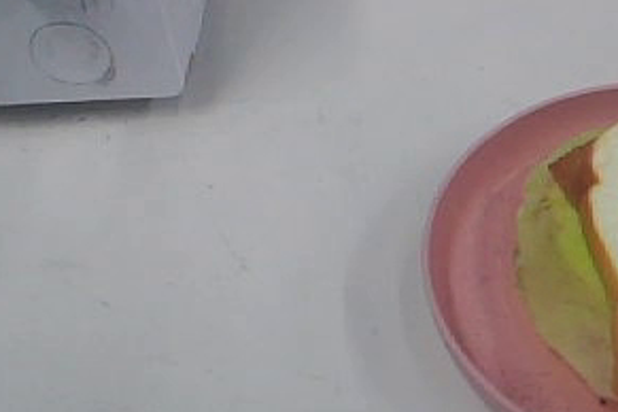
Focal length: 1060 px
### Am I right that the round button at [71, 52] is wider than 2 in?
Nope

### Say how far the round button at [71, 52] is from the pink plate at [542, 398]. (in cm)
About 27.0 cm

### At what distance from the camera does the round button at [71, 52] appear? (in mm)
About 492 mm

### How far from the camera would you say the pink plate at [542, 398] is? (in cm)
About 41.7 cm

